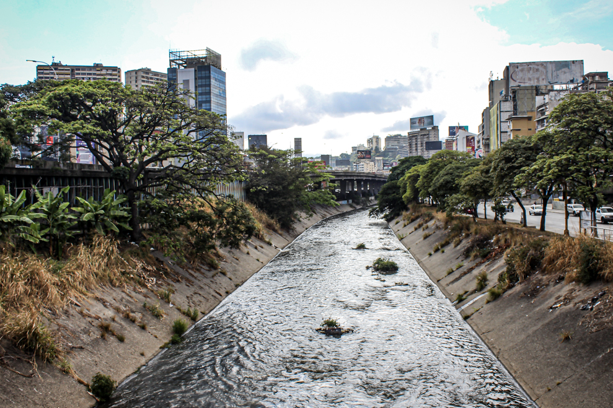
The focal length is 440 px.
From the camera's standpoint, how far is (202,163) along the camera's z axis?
2898 centimetres

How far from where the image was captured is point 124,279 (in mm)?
22366

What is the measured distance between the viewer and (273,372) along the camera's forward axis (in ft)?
58.8

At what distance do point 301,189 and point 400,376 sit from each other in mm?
48966

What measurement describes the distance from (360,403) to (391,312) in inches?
433

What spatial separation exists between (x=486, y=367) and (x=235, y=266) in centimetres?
2267

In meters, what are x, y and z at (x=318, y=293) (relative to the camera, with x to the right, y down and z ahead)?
(0.83, 6.20, 30.62)

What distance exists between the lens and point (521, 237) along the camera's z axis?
27635 millimetres

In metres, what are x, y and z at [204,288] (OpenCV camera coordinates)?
(-6.66, 5.55, 28.85)

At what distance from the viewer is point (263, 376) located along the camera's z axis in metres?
17.6

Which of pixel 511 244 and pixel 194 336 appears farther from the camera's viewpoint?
pixel 511 244

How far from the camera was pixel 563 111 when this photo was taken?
25.6 meters

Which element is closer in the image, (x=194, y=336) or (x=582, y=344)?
(x=582, y=344)

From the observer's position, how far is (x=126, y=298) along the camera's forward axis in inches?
833

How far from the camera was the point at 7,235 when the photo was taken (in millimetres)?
19050

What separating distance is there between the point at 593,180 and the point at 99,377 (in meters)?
24.6

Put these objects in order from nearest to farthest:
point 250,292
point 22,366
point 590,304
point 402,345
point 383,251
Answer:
1. point 22,366
2. point 590,304
3. point 402,345
4. point 250,292
5. point 383,251

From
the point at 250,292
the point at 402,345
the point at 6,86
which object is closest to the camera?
the point at 402,345

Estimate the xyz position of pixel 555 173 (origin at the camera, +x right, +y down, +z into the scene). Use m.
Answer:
(13.64, -1.71, 23.73)

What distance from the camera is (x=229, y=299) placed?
29.9 meters

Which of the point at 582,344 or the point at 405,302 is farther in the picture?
the point at 405,302

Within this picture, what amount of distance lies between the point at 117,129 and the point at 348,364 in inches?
799

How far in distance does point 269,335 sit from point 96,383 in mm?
8814
